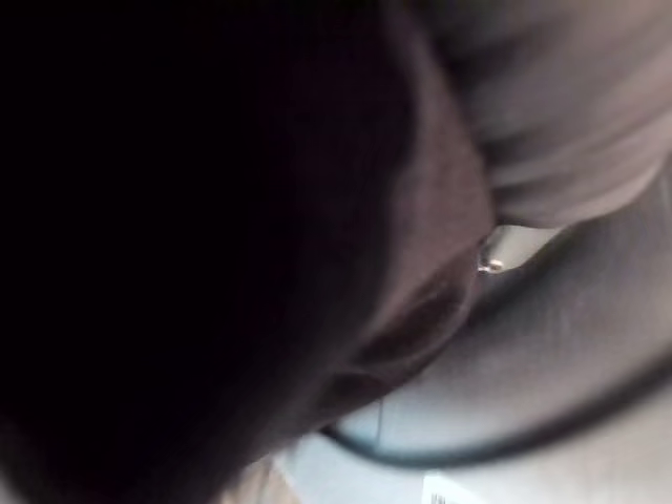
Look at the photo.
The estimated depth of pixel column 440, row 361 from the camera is 13.3 cm.
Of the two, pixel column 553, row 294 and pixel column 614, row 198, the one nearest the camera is pixel column 614, row 198.
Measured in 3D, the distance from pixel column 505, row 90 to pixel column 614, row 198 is 3.5 cm.
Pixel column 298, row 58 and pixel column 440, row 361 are 12.2 cm apart.
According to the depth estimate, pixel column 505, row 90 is 6.3 cm from the camera.
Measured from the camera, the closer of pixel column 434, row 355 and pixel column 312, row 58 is pixel column 312, row 58.
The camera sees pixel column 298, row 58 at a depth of 4.8 cm.
